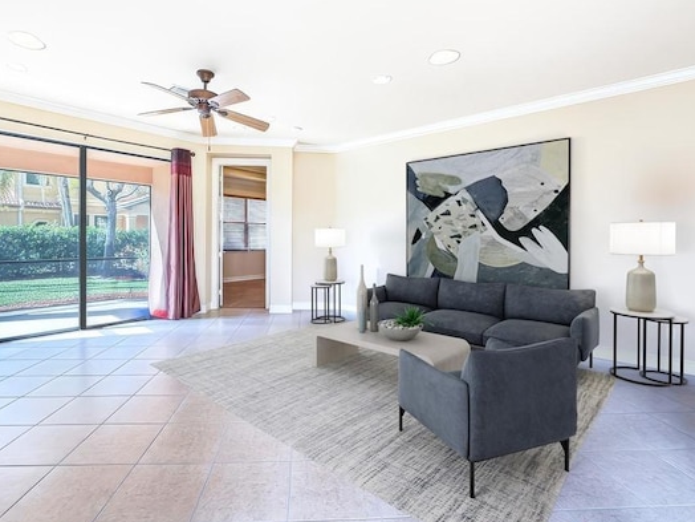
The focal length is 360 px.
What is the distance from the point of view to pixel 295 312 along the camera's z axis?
6088 millimetres

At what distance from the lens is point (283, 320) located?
5.52m

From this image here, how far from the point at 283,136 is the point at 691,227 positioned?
16.1 ft

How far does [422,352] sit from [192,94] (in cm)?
289

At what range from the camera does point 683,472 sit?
83.4 inches

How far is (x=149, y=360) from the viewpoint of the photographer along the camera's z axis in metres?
3.68

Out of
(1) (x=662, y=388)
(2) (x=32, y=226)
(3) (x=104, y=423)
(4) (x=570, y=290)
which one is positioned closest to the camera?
(3) (x=104, y=423)

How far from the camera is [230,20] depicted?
2423 mm

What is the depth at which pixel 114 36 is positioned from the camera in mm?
2581

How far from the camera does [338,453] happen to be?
2199 millimetres

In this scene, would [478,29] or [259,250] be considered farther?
[259,250]

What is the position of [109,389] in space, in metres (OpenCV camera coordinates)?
(-2.01, 1.08, 2.97)

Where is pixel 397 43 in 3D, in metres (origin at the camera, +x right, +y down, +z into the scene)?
(0.39, -1.73, 2.78)

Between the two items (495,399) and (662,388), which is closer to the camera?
(495,399)

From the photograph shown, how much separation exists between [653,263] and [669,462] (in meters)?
2.14

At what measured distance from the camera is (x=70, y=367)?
3.42m

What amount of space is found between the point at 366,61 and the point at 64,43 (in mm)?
2490

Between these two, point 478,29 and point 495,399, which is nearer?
point 495,399

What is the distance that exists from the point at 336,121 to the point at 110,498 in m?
4.41

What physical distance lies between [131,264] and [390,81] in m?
4.68

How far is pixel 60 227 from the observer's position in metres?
4.70

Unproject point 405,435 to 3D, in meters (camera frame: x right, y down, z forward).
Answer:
(0.36, 1.11, 2.41)

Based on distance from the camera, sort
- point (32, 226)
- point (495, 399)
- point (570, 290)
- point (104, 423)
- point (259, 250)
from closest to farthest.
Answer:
point (495, 399), point (104, 423), point (570, 290), point (32, 226), point (259, 250)
